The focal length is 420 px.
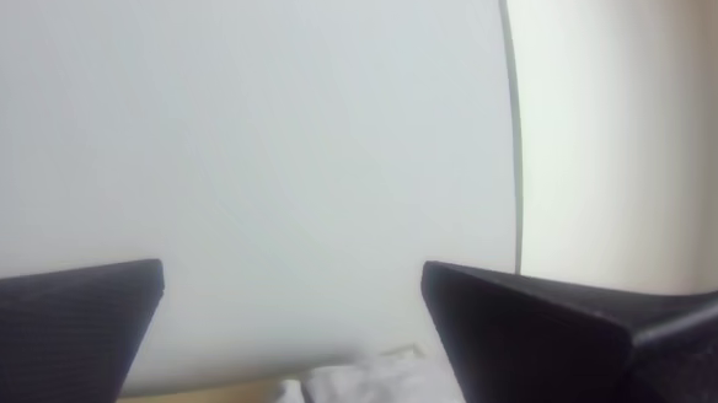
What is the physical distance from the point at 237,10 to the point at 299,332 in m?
0.546

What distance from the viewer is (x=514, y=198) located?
810mm

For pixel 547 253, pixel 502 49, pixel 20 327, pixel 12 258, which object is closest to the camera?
pixel 20 327

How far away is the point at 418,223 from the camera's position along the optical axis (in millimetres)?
745

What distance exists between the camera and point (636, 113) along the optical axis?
35.72 inches

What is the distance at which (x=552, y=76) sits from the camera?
78.8 cm

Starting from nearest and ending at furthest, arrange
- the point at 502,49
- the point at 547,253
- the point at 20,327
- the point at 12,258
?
the point at 20,327, the point at 12,258, the point at 502,49, the point at 547,253

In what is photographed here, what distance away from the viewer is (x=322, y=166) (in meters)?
0.666

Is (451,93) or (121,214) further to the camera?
(451,93)

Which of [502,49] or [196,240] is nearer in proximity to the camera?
[196,240]

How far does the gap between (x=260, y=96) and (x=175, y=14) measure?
0.184 m

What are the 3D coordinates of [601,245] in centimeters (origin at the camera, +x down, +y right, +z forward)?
(12.1, 62.0, 94.3)

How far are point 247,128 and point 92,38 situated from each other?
28.4 centimetres

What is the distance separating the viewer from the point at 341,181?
68.1cm

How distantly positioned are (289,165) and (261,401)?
0.359 m

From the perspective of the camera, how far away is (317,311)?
0.719 m

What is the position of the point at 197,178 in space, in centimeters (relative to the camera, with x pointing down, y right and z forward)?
(-3.3, -24.3, 60.6)

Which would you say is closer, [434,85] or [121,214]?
[121,214]

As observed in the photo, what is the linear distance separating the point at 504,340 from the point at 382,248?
0.660m

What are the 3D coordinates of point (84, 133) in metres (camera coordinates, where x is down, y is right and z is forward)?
(-0.098, -0.411, 0.533)

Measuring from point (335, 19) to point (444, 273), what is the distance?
0.606 meters

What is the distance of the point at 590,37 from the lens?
0.811 m

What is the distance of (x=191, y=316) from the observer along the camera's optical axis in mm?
648
